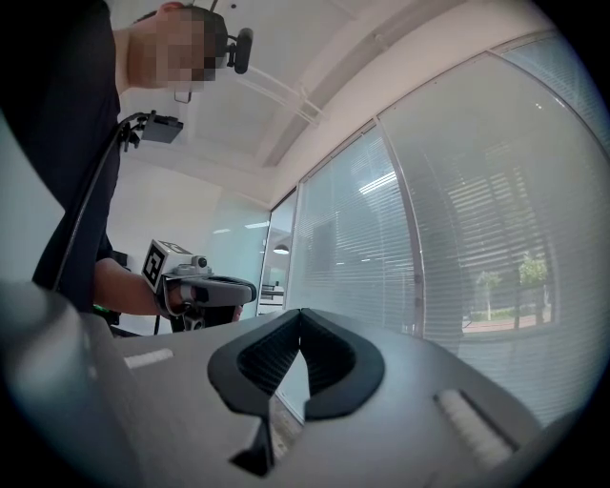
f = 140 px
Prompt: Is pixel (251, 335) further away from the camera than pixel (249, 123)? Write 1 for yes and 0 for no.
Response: 0

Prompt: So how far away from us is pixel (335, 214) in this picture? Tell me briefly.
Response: It's 0.948 m away.

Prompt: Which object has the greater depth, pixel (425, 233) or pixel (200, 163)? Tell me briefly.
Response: Pixel (200, 163) is further.

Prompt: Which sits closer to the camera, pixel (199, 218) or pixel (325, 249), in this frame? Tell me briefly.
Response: Looks like pixel (325, 249).

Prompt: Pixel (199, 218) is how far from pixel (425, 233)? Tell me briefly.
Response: Estimated: 2.008 m.

